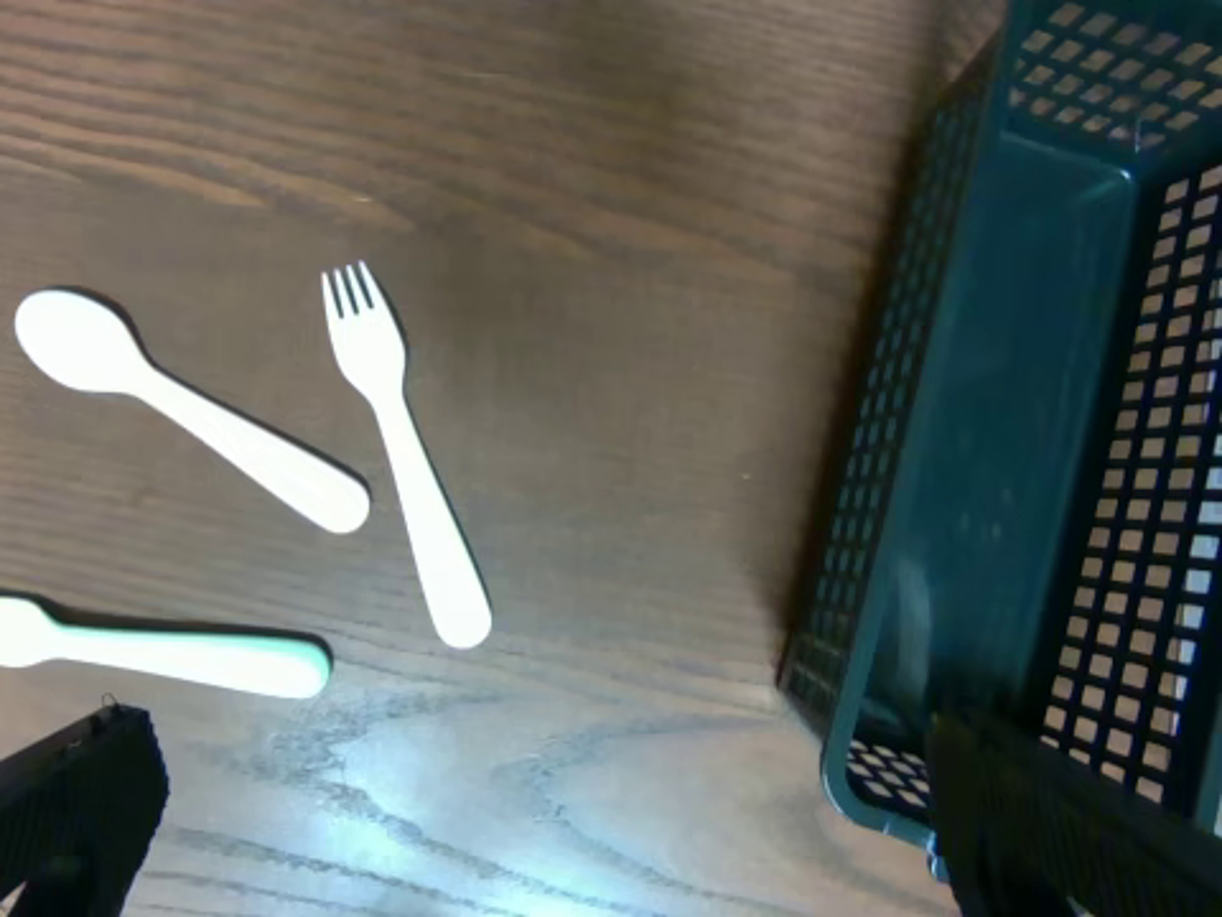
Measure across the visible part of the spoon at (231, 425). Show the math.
Physical span ≈ 15.7 cm
Edge pixels: (18, 309), (367, 500)
Span in pixels = sqrt((367 - 18)^2 + (500 - 309)^2) = 398 px
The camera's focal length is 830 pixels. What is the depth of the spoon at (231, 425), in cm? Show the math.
Distance from the camera = focal length * physical span / span in pixels = 830 * 15.7 / 398 = 32.7 cm
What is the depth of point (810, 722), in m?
0.315
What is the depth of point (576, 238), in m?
0.343
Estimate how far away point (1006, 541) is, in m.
0.347
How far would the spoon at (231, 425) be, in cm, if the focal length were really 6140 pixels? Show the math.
Distance from the camera = focal length * physical span / span in pixels = 6140 * 15.7 / 398 = 242.2 cm
